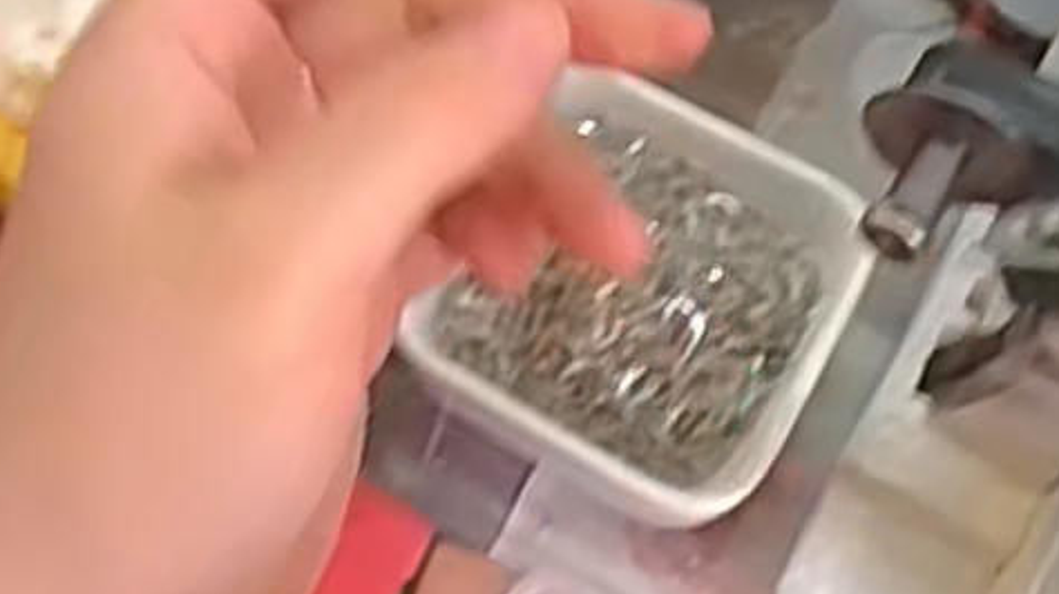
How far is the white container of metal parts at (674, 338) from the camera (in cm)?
33.3
